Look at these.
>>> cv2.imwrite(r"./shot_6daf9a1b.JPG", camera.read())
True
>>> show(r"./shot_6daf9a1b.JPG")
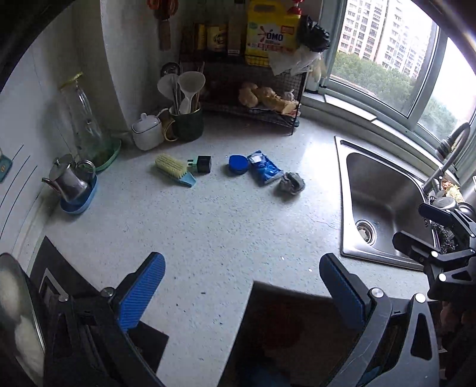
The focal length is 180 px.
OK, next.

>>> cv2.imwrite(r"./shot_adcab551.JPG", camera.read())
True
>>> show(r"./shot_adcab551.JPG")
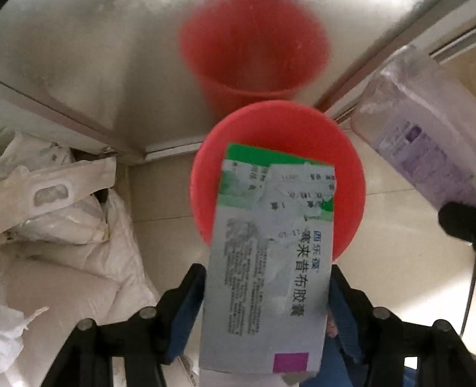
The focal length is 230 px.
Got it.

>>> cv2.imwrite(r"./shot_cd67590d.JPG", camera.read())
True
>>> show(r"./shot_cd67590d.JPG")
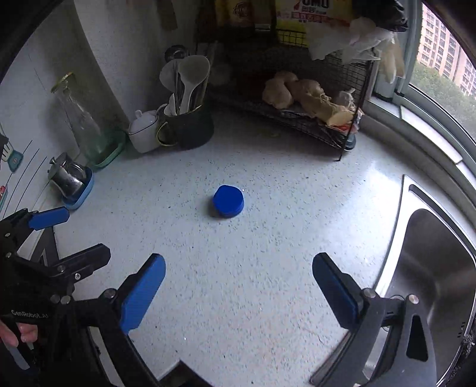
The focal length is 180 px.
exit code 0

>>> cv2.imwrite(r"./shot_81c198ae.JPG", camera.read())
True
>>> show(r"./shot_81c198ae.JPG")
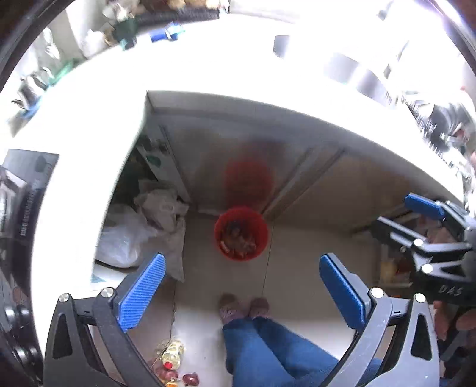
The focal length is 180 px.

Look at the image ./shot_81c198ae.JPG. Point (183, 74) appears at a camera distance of 21.0 centimeters.
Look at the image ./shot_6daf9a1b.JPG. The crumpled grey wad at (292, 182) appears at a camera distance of 33.3 centimeters.
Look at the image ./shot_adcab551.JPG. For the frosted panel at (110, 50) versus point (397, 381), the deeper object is the frosted panel at (110, 50).
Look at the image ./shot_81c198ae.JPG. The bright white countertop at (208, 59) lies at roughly 23.2 centimeters from the camera.
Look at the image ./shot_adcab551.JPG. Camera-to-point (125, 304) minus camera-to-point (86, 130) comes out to 6.7 centimeters.
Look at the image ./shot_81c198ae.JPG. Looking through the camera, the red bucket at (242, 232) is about 79.4 centimeters away.
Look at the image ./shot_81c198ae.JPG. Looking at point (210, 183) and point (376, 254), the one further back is point (376, 254).
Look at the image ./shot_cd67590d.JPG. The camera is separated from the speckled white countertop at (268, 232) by 24.5 centimeters.
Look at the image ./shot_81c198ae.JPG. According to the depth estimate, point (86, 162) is 14.9 centimeters from the camera.
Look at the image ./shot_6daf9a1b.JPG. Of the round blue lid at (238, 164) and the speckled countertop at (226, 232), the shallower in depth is the speckled countertop.
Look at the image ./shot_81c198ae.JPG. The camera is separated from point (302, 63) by 46.7 centimeters.
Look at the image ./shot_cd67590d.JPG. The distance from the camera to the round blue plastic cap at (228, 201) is 25.0 centimeters.
